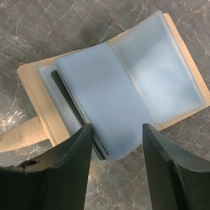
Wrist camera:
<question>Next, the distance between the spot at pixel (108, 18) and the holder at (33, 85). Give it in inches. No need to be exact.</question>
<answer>4</answer>
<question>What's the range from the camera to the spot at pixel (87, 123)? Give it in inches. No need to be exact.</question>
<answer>6</answer>
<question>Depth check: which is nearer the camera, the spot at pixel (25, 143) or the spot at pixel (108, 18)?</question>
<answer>spot at pixel (25, 143)</answer>
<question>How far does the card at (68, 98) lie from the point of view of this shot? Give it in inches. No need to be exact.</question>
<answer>6</answer>
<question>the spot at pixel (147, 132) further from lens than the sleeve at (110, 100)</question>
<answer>nope</answer>
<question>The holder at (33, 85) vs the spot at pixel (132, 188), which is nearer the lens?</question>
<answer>holder at (33, 85)</answer>
